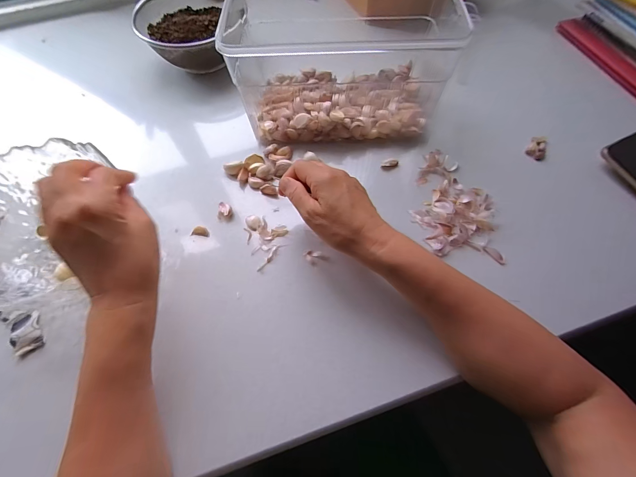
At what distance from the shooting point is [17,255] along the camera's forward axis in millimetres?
362

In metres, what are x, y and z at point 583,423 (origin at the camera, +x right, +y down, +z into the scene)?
(0.212, 0.147, 0.235)

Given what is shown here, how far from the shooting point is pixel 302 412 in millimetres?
287

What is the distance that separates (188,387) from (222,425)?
51mm

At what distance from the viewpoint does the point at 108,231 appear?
0.240 meters

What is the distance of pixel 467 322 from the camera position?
0.871 feet

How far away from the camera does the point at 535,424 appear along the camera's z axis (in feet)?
0.874

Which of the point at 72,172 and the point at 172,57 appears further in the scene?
the point at 172,57

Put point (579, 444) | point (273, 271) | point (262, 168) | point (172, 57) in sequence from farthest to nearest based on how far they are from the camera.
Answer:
1. point (172, 57)
2. point (262, 168)
3. point (273, 271)
4. point (579, 444)

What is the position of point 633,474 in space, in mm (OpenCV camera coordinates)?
(213, 159, 198)

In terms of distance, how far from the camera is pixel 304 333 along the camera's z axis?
324 mm

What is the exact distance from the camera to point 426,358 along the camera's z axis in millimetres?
304

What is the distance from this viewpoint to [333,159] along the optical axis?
477mm

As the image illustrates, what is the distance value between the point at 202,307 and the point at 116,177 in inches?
6.24

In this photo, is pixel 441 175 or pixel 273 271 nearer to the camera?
pixel 273 271

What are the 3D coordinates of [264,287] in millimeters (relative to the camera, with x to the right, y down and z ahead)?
(-62, 57, 345)

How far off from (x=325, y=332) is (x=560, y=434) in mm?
217

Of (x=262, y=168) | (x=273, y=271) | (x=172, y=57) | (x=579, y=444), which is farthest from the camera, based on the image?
(x=172, y=57)

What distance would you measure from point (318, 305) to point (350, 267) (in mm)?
58

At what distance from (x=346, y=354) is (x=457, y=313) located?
121 mm

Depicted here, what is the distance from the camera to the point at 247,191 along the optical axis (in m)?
0.410

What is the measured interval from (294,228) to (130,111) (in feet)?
2.616

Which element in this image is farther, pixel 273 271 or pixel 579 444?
pixel 273 271
